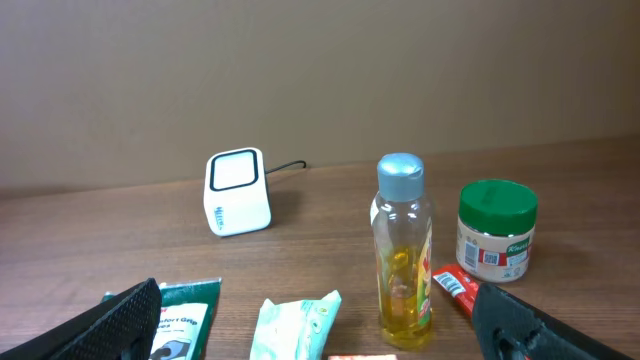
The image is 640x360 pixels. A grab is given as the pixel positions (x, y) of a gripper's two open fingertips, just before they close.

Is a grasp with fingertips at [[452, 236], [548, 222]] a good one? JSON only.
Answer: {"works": true}

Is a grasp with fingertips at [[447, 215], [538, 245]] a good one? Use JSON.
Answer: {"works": true}

